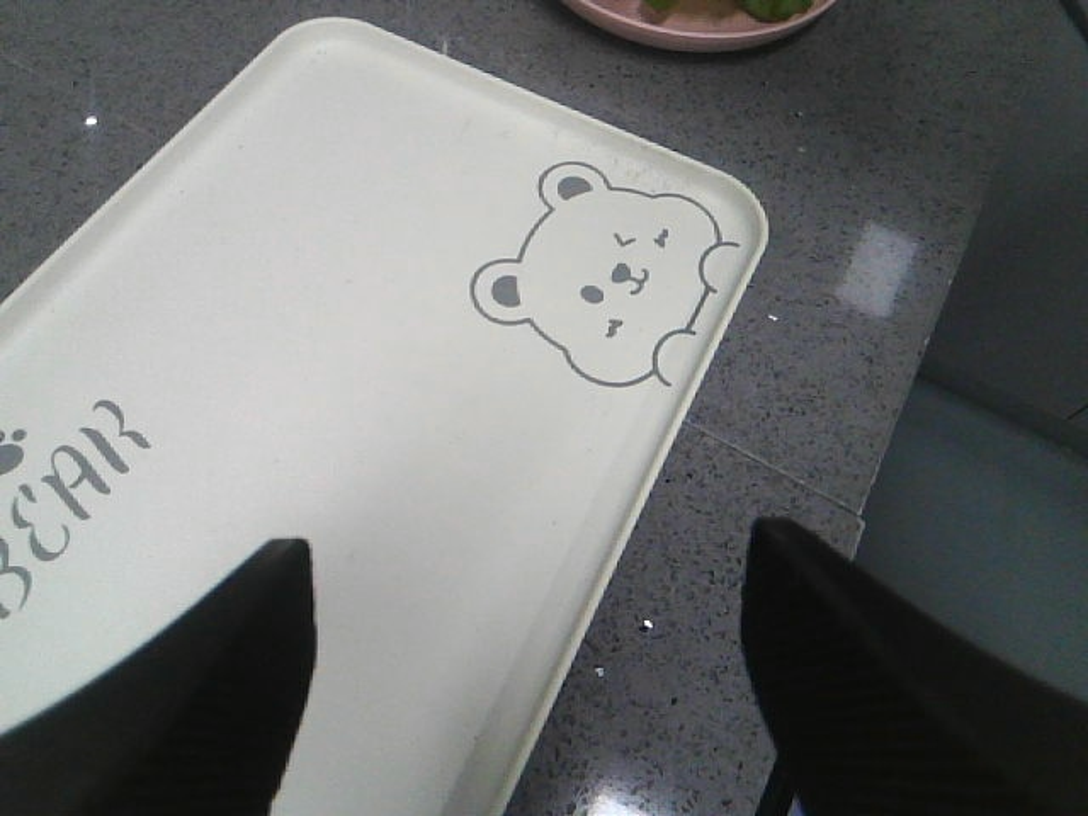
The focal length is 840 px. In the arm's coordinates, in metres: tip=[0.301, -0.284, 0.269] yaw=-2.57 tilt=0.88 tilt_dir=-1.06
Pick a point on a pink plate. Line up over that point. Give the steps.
Pink plate: at (689, 29)
Spot straight below the gripper: (468, 725)
Offset right in the image ≈ 0.110 m
Offset up in the image ≈ 0.352 m
Image right, in the arm's axes = (cos(yaw), sin(yaw)) = (cos(-2.57), sin(-2.57)) = (-0.841, -0.541)
Image up, in the arm's axes = (-sin(yaw), cos(yaw)) = (0.541, -0.841)
Move = offset right * image right + offset up * image up = 0.110 * (-0.841, -0.541) + 0.352 * (0.541, -0.841) = (0.098, -0.356) m
New position = tip + move = (0.301, -0.284) + (0.098, -0.356) = (0.399, -0.640) m
Distance to move = sqrt(0.098^2 + (-0.356)^2) = 0.369 m
Lined up already (within 0.02 m)? 0.369 >= 0.02, so no
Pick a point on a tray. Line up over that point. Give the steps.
Tray: at (398, 318)
Spot straight below the gripper: (468, 725)
Offset right in the image ≈ -0.035 m
Offset up in the image ≈ 0.163 m
Image right, in the arm's axes = (cos(yaw), sin(yaw)) = (cos(-2.57), sin(-2.57)) = (-0.841, -0.541)
Image up, in the arm's axes = (-sin(yaw), cos(yaw)) = (0.541, -0.841)
Move = offset right * image right + offset up * image up = -0.035 * (-0.841, -0.541) + 0.163 * (0.541, -0.841) = (0.118, -0.118) m
New position = tip + move = (0.301, -0.284) + (0.118, -0.118) = (0.419, -0.402) m
Distance to move = sqrt(0.118^2 + (-0.118)^2) = 0.167 m
Lined up already (within 0.02 m)? 0.167 >= 0.02, so no
